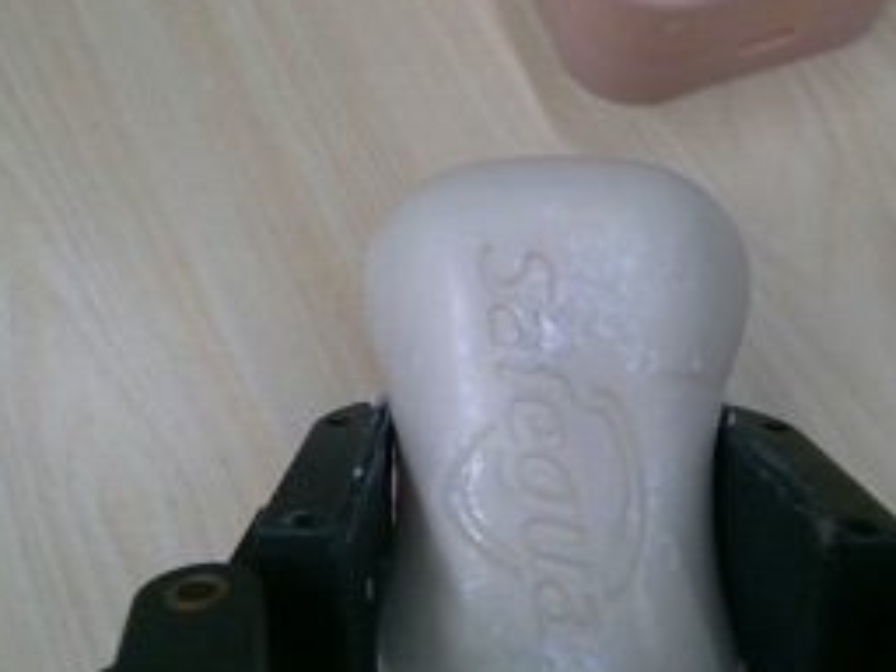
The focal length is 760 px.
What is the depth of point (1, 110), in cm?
18.5
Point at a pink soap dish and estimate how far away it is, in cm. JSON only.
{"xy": [656, 40], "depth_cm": 16.5}
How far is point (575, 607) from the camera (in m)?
0.074
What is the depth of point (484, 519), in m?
0.077
